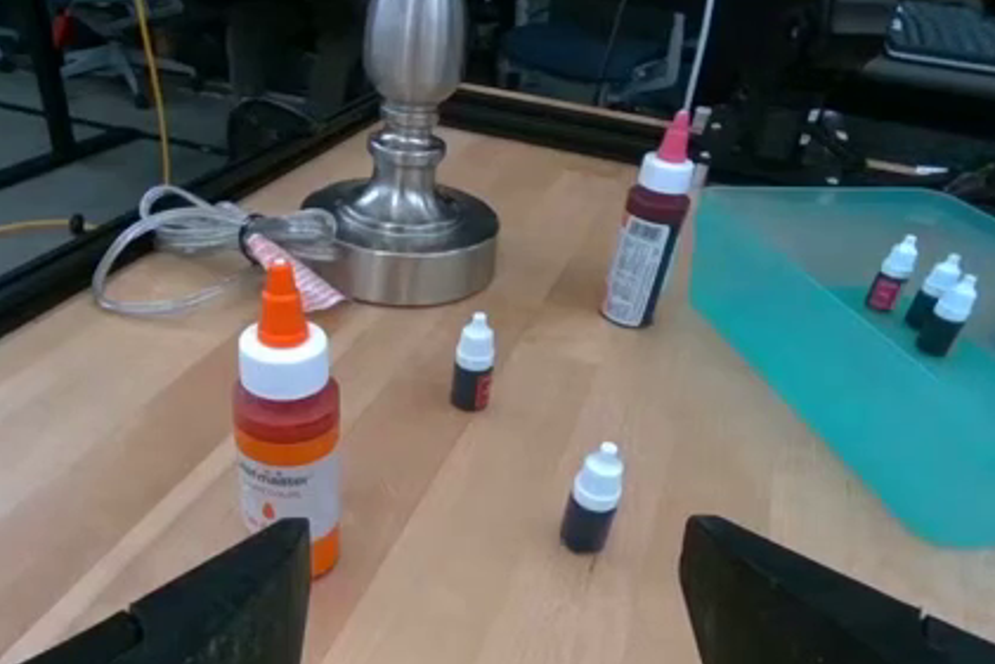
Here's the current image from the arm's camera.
Edge to edge, the pink-topped bottle near (660, 192) spans 0.032 metres.
In this photo, of the orange-topped bottle near (282, 391) and the tiny bottle near (478, 339), the one closer to the camera is the orange-topped bottle.
The span of the pink-topped bottle near (660, 192) along its longest direction is 0.120 metres.
From the lens, the pink-topped bottle near (660, 192) is about 0.406 metres away.
